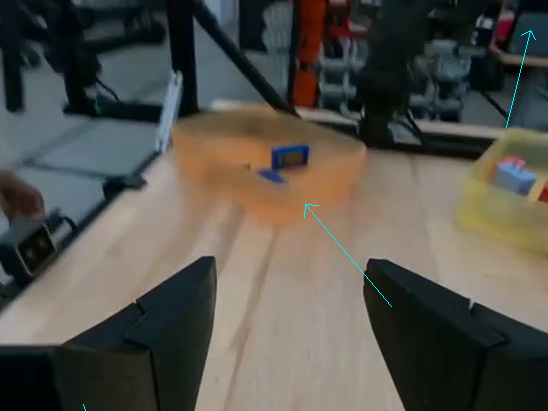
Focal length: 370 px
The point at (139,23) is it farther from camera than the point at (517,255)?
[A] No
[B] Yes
[B] Yes
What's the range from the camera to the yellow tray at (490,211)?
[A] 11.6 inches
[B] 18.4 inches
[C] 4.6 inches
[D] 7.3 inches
[B] 18.4 inches
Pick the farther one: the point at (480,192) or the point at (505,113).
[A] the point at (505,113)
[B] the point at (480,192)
[A] the point at (505,113)
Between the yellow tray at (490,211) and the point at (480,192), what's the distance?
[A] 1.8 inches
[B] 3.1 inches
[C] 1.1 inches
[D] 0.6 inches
[C] 1.1 inches
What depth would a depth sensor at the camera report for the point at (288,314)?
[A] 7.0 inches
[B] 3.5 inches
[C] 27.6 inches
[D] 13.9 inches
[D] 13.9 inches
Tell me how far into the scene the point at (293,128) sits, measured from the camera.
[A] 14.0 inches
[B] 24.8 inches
[B] 24.8 inches
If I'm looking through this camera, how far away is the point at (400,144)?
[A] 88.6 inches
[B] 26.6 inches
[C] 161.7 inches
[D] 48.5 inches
[B] 26.6 inches
